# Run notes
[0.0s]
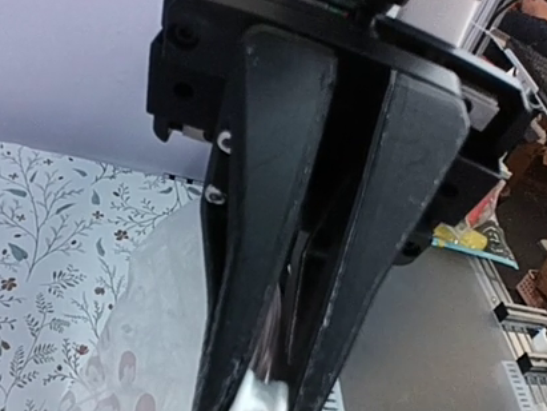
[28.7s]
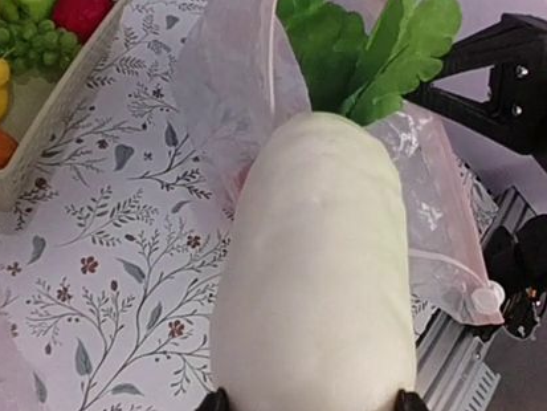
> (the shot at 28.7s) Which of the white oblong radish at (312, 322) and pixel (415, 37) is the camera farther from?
pixel (415, 37)
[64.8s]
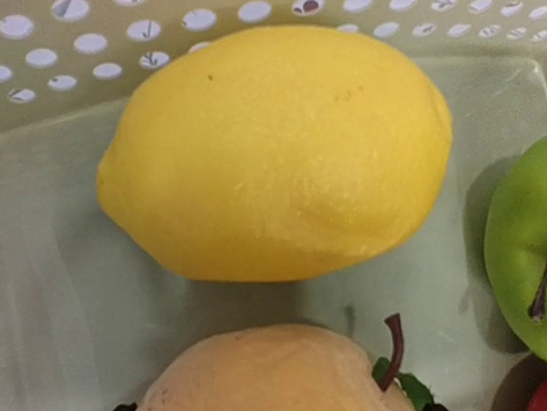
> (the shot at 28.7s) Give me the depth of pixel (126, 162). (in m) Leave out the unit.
0.44
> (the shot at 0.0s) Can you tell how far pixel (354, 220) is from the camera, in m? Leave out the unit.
0.08
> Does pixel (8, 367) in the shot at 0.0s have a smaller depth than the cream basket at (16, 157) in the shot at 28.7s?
No
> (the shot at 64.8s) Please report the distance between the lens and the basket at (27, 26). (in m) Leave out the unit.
0.08
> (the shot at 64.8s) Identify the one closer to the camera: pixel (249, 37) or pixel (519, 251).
pixel (249, 37)
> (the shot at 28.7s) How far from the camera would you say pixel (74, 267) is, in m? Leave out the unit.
0.37
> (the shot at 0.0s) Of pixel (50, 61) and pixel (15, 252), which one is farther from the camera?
pixel (50, 61)
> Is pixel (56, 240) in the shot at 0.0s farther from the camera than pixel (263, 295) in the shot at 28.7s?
Yes
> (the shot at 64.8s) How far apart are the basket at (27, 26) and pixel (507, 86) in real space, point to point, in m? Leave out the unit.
0.17
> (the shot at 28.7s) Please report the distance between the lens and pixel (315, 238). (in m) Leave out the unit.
0.11
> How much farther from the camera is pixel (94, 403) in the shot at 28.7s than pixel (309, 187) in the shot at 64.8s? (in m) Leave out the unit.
0.26
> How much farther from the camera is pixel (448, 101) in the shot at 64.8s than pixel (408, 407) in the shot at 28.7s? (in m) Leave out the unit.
0.05
